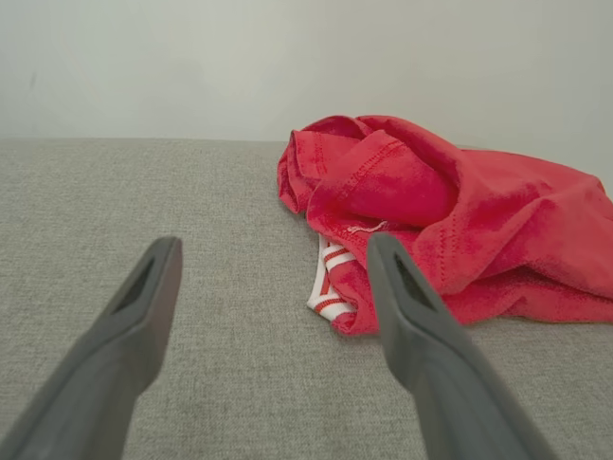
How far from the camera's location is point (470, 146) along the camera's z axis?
0.623 metres

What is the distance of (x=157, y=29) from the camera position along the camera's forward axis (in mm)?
482

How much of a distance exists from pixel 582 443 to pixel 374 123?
212 mm

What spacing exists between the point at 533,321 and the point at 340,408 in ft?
0.379

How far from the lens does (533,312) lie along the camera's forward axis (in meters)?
0.231

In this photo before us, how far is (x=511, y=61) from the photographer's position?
561mm

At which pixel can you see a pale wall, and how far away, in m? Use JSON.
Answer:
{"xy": [157, 3], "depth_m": 0.468}

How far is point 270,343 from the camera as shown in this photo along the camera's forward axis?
20.3cm

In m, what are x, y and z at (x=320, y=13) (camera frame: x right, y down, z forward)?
(0.016, -0.237, 0.498)

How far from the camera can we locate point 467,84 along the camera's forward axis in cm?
57.0

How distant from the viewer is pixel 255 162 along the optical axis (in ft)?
1.149

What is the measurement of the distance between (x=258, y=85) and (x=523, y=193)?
0.365 metres

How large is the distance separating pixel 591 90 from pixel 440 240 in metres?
0.537

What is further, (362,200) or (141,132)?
(141,132)

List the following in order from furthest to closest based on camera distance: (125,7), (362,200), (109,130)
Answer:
(109,130), (125,7), (362,200)

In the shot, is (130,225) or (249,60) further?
(249,60)

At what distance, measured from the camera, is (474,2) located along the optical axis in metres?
0.515

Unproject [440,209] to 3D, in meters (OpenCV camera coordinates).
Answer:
(0.068, -0.011, 0.242)
